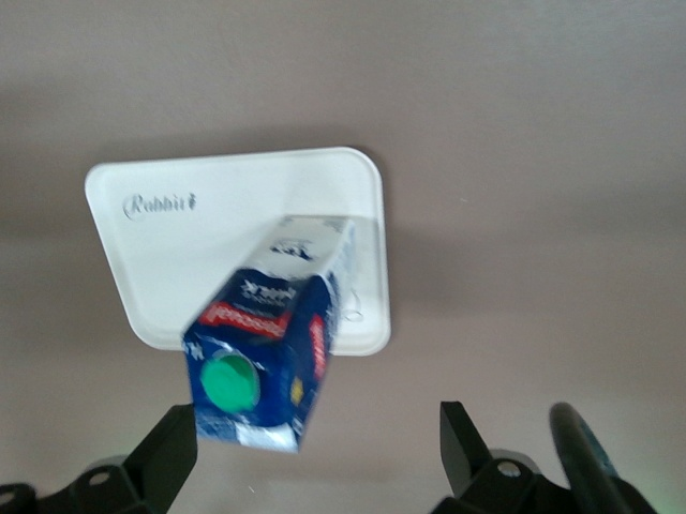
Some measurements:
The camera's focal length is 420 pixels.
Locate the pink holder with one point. I'd need a view that shows the pink holder, and this one doesn't.
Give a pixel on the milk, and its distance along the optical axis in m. (268, 352), 0.224 metres
